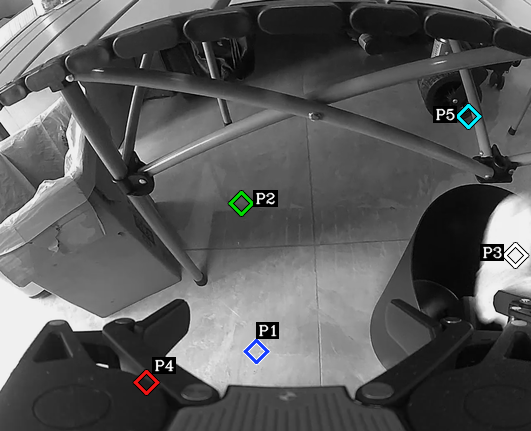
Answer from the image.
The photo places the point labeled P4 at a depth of 6 centimetres.
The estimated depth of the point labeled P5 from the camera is 69 centimetres.
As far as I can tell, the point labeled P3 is 19 centimetres from the camera.
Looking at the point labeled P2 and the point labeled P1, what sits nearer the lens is the point labeled P1.
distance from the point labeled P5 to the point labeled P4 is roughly 92 centimetres
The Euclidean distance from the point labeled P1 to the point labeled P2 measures 31 centimetres.
